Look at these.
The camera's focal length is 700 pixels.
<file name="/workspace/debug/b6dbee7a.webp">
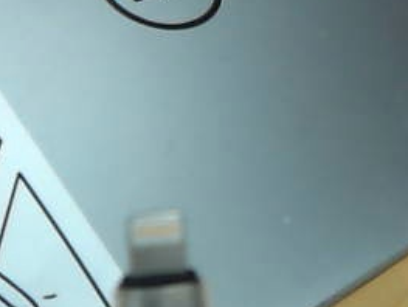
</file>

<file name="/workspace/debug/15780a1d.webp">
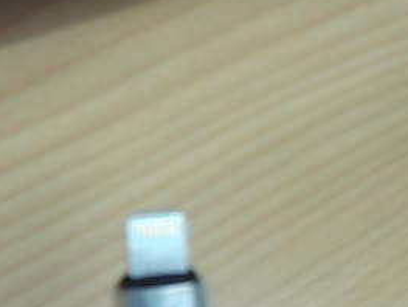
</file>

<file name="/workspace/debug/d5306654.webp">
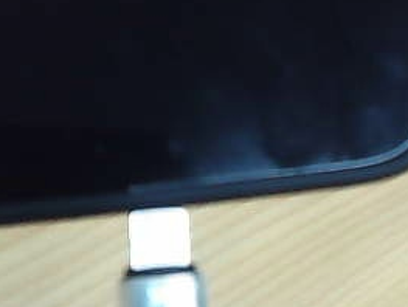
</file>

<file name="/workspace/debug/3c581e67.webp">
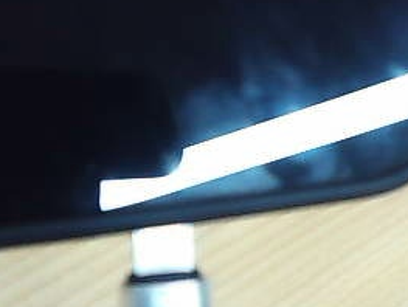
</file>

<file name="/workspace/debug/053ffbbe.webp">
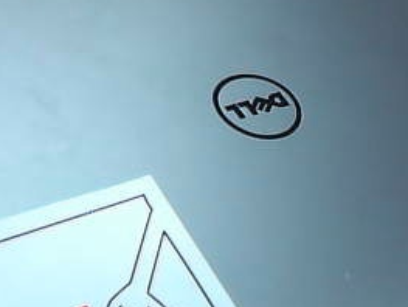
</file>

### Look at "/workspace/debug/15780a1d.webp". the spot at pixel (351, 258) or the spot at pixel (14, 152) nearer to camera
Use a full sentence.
Between the spot at pixel (14, 152) and the spot at pixel (351, 258), the nearer to the camera turns out to be the spot at pixel (14, 152).

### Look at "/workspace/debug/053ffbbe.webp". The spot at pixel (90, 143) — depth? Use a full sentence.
Relative to the camera, the spot at pixel (90, 143) sits at a depth of 0.278 m.

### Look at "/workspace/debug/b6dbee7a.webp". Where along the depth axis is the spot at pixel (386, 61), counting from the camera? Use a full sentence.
Measured from the camera, the spot at pixel (386, 61) is 0.233 m away.

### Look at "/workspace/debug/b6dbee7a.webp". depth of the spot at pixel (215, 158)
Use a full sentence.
Along the camera's viewing axis, the spot at pixel (215, 158) is 0.196 m out.

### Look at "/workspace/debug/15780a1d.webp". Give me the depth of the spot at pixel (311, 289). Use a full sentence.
The spot at pixel (311, 289) sits 0.154 m from the camera.

